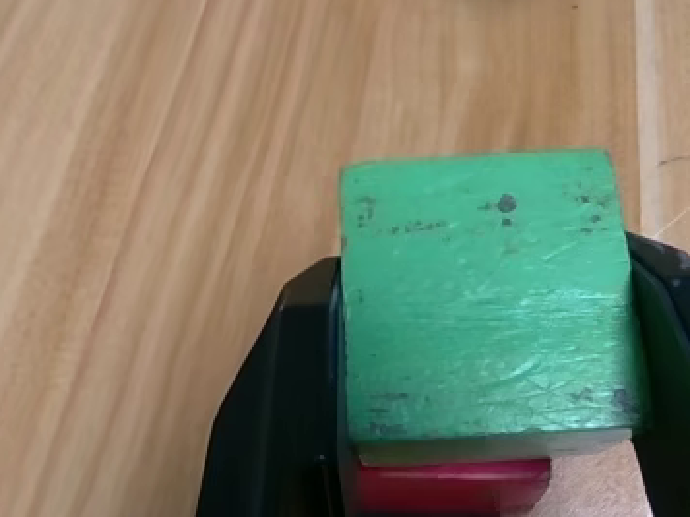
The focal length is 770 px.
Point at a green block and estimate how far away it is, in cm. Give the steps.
Position in the image: (485, 303)
Edge pixels: (482, 153), (498, 457)
Apparent size = sqrt((498 - 482)^2 + (457 - 153)^2) = 304 px
Actual size ≈ 4.7 cm
Distance from the camera = focal length * actual size / apparent size = 770 * 4.7 / 304 = 11.9 cm
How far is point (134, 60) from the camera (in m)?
0.246
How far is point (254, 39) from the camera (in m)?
0.249
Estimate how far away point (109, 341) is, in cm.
19.8
